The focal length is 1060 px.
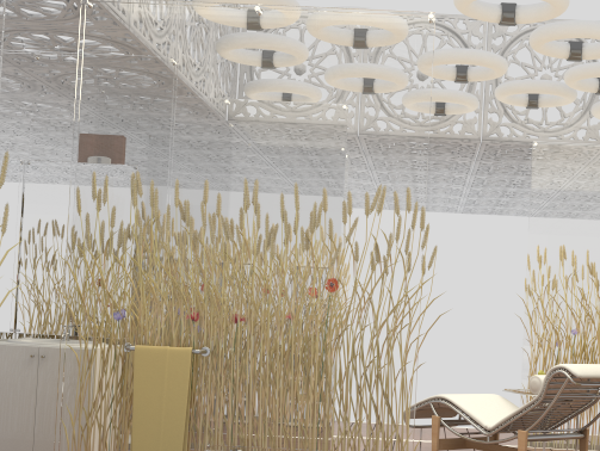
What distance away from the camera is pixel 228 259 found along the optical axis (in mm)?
5368

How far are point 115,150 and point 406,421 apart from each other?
2.00m

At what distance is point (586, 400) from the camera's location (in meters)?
7.13

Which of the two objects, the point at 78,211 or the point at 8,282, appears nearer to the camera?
the point at 78,211

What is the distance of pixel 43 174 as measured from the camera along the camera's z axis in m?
6.80

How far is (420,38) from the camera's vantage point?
535cm

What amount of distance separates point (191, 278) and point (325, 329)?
720 millimetres

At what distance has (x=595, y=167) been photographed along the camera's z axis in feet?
29.1

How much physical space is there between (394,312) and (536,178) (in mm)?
4074

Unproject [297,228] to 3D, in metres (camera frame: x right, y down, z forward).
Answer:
(-0.01, 0.02, 5.34)

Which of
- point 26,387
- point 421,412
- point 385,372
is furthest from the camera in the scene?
point 421,412

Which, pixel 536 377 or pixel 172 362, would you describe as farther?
pixel 536 377

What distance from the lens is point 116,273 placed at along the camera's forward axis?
543 centimetres

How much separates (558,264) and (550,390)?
2177 mm

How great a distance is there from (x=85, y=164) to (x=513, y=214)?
12.6 m

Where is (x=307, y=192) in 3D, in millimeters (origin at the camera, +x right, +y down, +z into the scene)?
(38, -163, 5349)

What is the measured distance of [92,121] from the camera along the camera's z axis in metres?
5.51

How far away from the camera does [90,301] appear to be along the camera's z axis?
17.8ft

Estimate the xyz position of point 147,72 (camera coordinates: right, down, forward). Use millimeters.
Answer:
(-765, -771, 5496)

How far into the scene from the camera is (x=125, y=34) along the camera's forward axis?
18.1 ft

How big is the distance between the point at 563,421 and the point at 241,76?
362cm

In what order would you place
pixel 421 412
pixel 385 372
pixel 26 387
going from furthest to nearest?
pixel 421 412 > pixel 26 387 > pixel 385 372

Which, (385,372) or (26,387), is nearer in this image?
(385,372)
